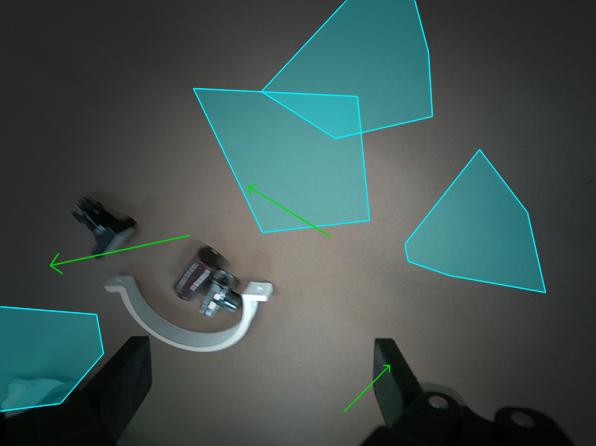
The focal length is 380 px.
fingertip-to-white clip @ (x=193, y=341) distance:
32.7 cm
